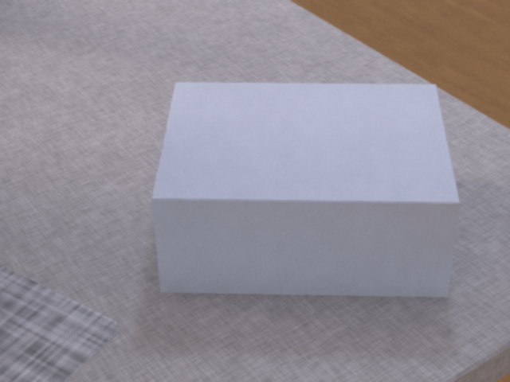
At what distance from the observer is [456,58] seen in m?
2.60

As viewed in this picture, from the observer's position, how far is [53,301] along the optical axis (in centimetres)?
63.0

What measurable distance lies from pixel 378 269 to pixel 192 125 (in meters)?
0.15

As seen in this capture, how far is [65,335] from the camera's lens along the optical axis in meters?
0.61

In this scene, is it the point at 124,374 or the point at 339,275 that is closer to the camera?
the point at 124,374

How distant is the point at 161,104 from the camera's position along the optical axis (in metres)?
0.82

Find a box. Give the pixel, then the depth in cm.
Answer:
(305, 191), 59.3 cm

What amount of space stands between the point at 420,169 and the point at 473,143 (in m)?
0.17

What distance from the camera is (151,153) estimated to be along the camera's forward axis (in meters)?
0.76

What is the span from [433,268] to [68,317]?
228 mm

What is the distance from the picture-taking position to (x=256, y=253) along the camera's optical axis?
0.61 meters

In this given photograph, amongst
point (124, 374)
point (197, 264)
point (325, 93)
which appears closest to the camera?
point (124, 374)

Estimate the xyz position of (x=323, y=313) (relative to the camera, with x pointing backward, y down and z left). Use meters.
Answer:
(-0.618, 0.076, -0.043)

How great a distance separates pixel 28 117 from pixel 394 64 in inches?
12.39

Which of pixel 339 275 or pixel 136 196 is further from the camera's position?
pixel 136 196

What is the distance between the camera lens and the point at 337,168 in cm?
61.2

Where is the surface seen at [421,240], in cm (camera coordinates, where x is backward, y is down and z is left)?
(-60.0, 3.0, -10.0)

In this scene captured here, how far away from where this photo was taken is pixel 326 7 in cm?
284.4
